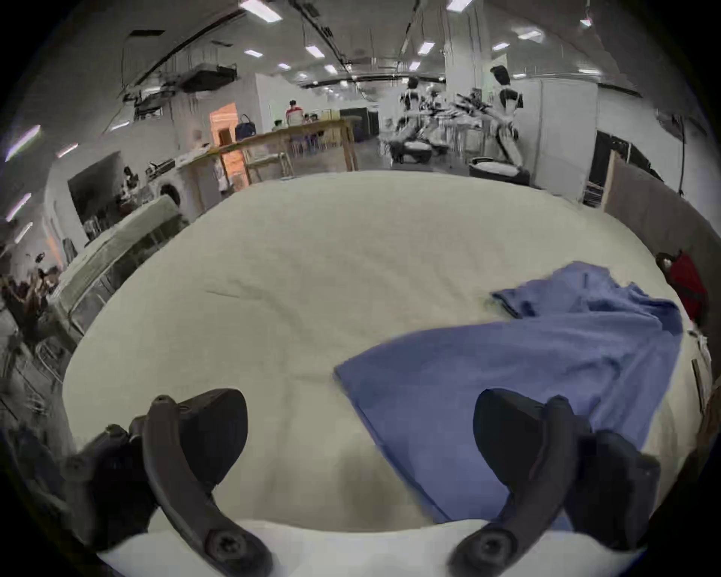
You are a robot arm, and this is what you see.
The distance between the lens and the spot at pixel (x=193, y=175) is 61 inches.
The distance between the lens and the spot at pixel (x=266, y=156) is 92 inches.
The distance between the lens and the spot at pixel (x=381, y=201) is 18 inches.
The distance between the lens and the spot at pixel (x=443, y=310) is 9 inches.
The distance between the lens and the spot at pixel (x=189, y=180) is 61 inches.
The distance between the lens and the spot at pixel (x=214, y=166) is 69 inches.
